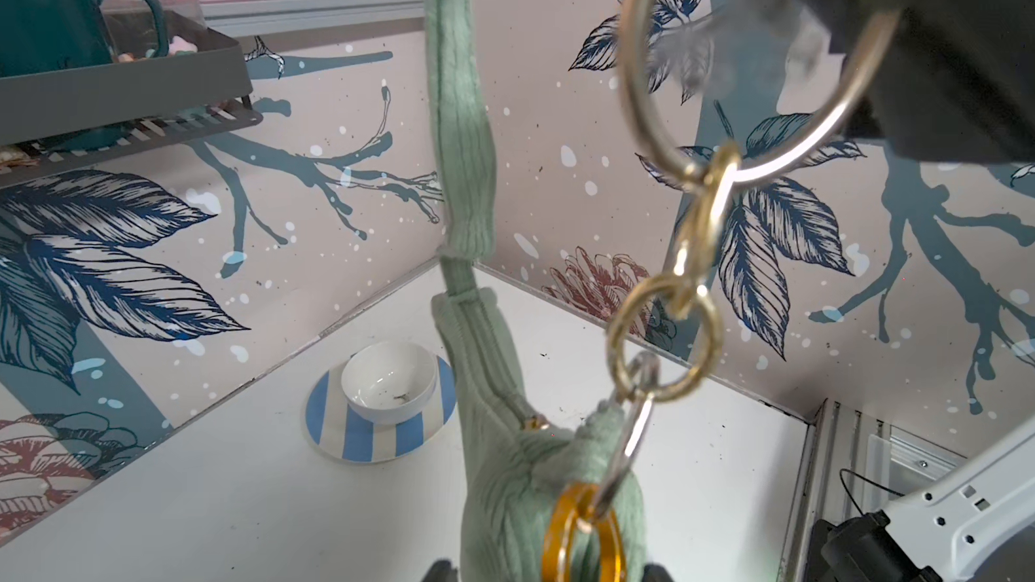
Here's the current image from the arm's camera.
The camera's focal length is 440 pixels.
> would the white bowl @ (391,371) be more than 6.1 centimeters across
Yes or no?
Yes
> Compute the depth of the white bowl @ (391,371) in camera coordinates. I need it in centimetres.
62.0
